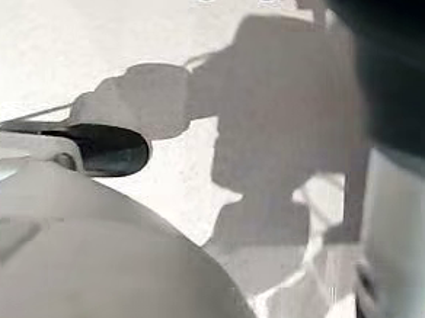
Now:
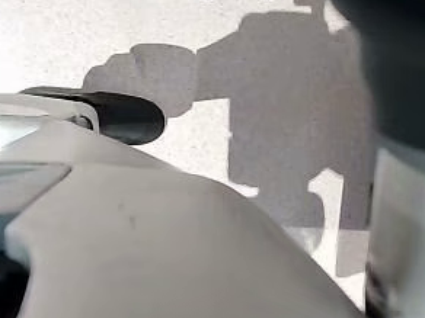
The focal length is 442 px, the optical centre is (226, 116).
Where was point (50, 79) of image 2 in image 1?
[32, 110]
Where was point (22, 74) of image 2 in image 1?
[1, 110]
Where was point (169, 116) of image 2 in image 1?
[157, 140]
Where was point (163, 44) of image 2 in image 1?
[144, 68]
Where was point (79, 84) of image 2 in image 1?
[60, 115]
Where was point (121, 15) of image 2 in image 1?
[100, 42]
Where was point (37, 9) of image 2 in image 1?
[12, 42]
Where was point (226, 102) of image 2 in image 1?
[212, 122]
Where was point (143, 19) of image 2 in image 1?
[122, 44]
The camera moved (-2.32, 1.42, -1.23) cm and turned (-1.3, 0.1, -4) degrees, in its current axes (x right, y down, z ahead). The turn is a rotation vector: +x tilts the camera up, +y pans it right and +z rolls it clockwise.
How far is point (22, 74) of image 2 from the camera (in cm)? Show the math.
In image 1: (1, 110)
Lens distortion: small
With the camera's turn undone = (1, 110) rotated by (1.3, -0.1, 4) degrees = (1, 84)
Parallax in x = 1 - 22 = -21 px
Pixels from centre = 1 - 226 = -225 px
Depth = (focal length * move right - pixels from centre * move ahead) / parallax = (442 * (-2.32) - (-225) * (-1.23)) / (-21) = (-1025.44 - 276.75) / (-21) = -1302.19 / (-21) = 62.0 cm
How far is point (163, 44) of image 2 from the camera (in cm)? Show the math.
In image 1: (144, 68)
Lens distortion: small
With the camera's turn undone = (144, 68) rotated by (1.3, -0.1, 4) degrees = (147, 52)
Parallax in x = 147 - 163 = -16 px
Pixels from centre = 147 - 226 = -79 px
Depth = (focal length * move right - pixels from centre * move ahead) / parallax = (442 * (-2.32) - (-79) * (-1.23)) / (-16) = (-1025.44 - 97.17) / (-16) = -1122.61 / (-16) = 70.2 cm
